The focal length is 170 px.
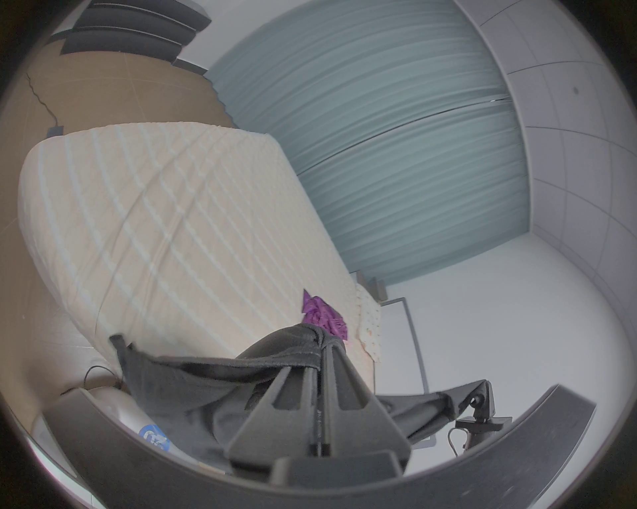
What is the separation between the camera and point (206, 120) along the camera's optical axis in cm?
106.7

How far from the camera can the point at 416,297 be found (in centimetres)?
175.5

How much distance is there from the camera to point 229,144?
65.0cm

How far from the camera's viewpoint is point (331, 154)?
148.0 cm

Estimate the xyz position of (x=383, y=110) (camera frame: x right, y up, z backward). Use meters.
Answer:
(0.587, 1.276, -1.192)

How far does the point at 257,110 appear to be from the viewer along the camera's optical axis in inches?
52.87

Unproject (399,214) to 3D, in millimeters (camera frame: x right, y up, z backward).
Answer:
(857, 411, -1667)

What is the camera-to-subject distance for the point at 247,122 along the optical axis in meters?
1.411

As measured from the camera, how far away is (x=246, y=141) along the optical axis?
80.3 cm

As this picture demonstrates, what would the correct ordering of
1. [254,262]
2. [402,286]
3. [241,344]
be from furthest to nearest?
[402,286] > [254,262] > [241,344]

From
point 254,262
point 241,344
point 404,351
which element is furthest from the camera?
point 404,351

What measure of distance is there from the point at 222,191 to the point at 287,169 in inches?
30.46

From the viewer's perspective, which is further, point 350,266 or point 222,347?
point 350,266

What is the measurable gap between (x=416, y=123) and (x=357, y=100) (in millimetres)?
567

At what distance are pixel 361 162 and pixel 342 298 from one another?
48.47 inches

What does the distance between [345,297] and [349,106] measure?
1.668m

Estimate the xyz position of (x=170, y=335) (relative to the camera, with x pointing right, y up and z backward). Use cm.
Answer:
(-30.2, -16.6, -26.5)

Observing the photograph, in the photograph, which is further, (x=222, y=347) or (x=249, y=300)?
(x=249, y=300)

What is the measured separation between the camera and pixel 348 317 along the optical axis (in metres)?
1.248

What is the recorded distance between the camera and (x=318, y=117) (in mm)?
1318

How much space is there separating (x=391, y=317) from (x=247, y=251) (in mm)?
1659

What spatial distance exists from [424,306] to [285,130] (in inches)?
89.19

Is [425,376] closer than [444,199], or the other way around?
[425,376]
